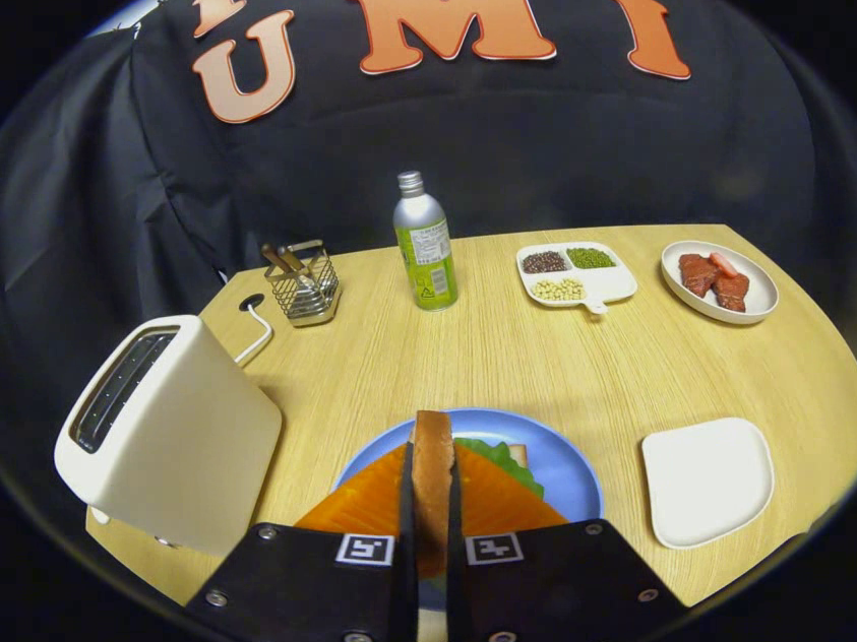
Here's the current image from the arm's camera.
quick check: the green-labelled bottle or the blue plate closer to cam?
the blue plate
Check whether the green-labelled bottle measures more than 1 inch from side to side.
yes
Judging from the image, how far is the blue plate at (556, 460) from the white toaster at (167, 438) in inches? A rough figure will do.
~12 inches
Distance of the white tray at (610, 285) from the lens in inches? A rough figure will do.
~16 inches
